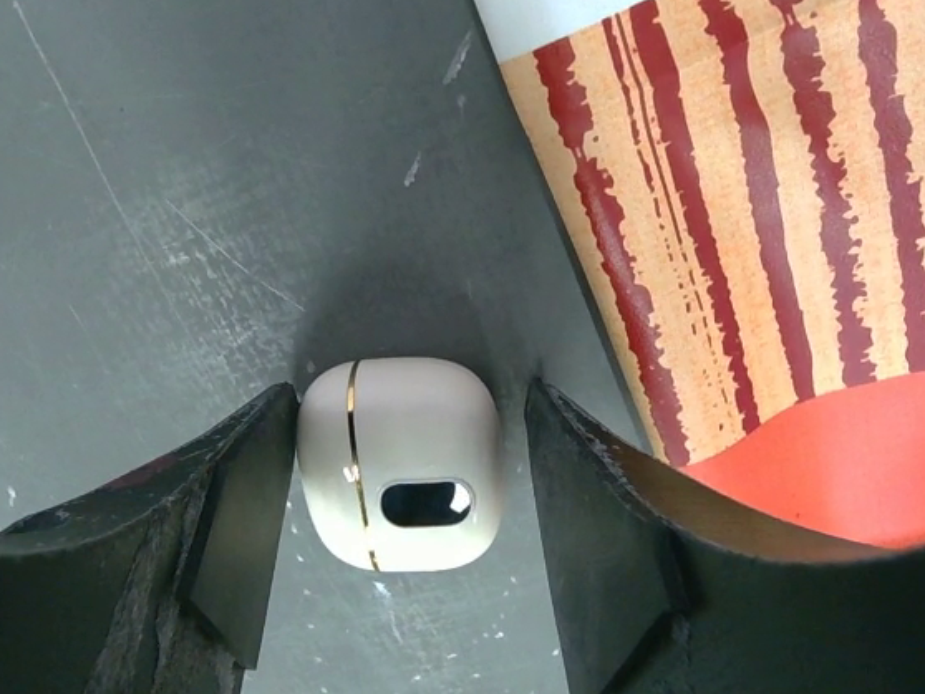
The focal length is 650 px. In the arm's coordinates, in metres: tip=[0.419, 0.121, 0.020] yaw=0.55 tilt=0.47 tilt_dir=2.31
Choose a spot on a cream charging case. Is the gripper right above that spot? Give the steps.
Cream charging case: pixel (400, 434)
Spot straight below the gripper: (411, 396)
Error right in the image: about 0.000 m
Error up in the image: about 0.001 m
Image right, in the arm's axes = (cos(yaw), sin(yaw)) = (cos(0.55), sin(0.55)) = (0.853, 0.523)
Image up, in the arm's axes = (-sin(yaw), cos(yaw)) = (-0.523, 0.853)
Move = error right * image right + error up * image up = 0.000 * (0.853, 0.523) + 0.001 * (-0.523, 0.853) = (-0.001, 0.001) m
New position = tip + move = (0.419, 0.121) + (-0.001, 0.001) = (0.418, 0.122) m
Distance to move = sqrt((-0.001)^2 + 0.001^2) = 0.001 m
Lined up (within 0.02 m)? 0.001 < 0.02, so yes
